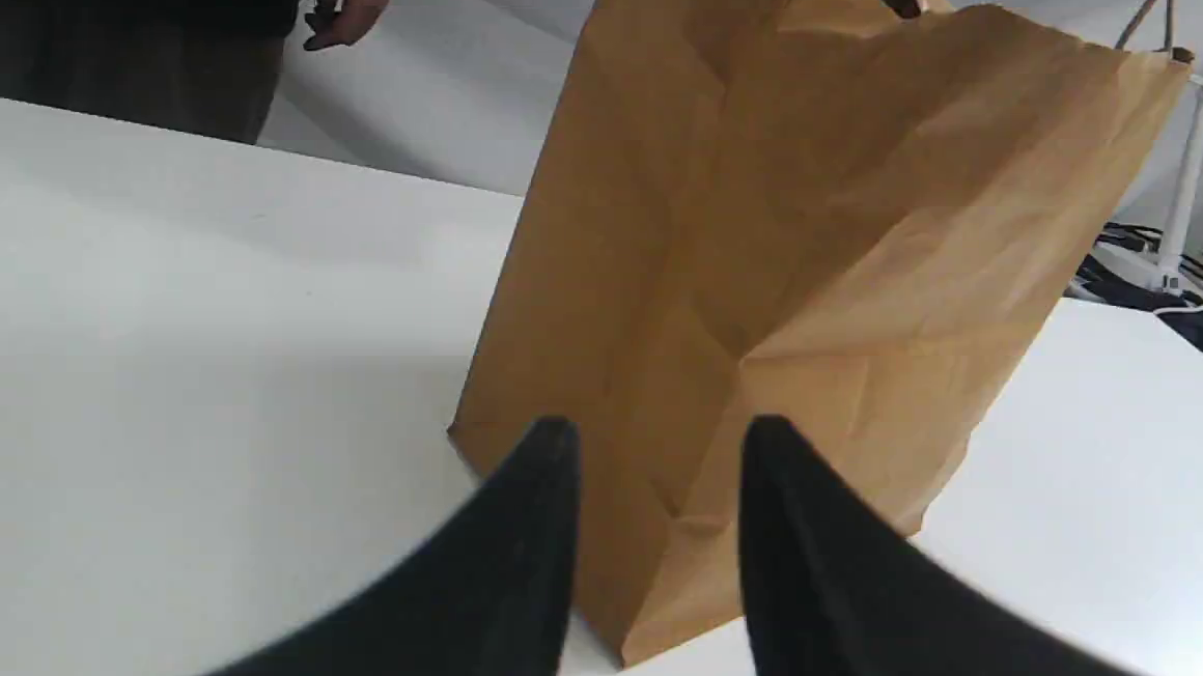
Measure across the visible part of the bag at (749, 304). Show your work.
True span: about 23.6 cm
Endpoints: (520, 220), (994, 395)
Span in pixels = sqrt((994 - 520)^2 + (395 - 220)^2) = 505 px
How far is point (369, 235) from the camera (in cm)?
57.8
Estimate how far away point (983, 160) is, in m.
0.30
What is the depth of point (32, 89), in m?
0.79
